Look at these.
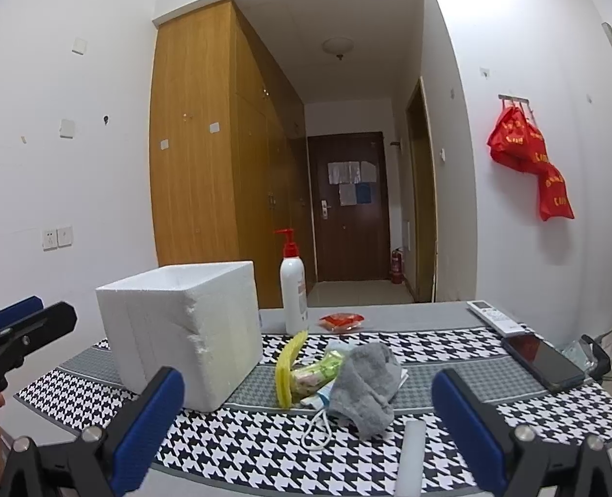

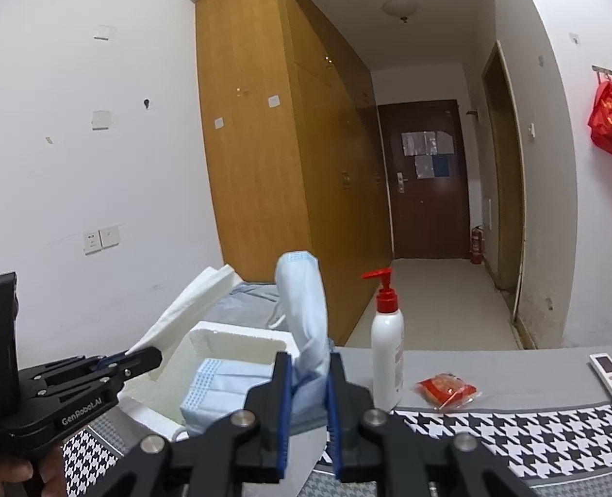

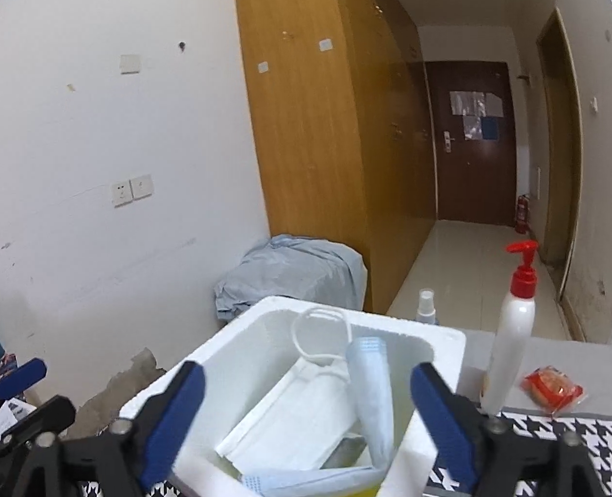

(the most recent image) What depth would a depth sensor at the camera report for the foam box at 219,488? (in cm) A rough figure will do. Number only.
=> 10
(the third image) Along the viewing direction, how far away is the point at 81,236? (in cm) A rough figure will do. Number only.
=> 81
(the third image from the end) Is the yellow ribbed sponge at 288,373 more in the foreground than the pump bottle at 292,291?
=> Yes.
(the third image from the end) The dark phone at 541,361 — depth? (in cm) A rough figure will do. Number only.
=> 31
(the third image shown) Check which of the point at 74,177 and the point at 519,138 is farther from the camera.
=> point at 519,138
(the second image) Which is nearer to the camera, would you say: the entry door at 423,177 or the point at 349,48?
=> point at 349,48
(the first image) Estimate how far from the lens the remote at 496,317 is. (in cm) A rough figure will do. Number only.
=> 48
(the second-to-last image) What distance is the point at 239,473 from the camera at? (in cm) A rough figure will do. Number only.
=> 6
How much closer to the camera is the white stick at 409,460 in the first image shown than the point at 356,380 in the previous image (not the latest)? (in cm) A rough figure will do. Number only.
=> 24
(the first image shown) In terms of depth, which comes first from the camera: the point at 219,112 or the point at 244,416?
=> point at 244,416
